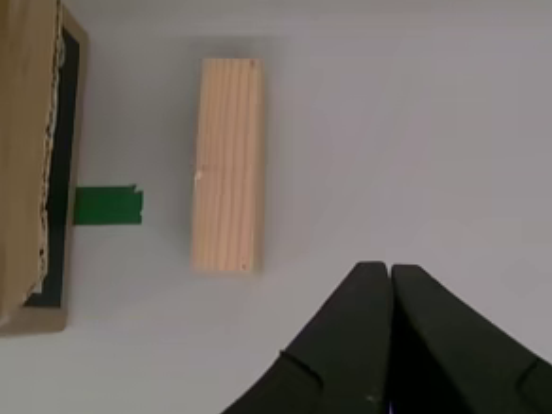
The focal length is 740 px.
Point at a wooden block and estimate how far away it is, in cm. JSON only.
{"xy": [227, 193], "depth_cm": 41.8}
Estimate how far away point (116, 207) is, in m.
0.476
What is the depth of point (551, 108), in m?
0.490
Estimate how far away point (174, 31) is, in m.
0.501
